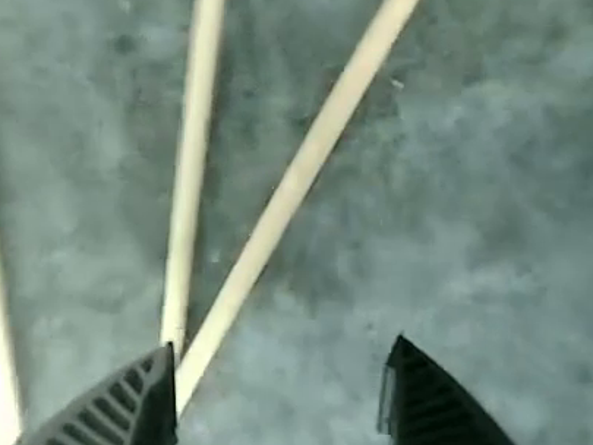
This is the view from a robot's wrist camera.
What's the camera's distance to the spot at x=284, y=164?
141 mm
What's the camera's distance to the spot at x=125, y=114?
147 mm
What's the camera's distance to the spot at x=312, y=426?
155 mm
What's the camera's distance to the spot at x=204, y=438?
164 mm
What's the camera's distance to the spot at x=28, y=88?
152 mm
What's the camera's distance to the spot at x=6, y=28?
149 mm
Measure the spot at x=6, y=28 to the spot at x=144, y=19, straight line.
35 mm
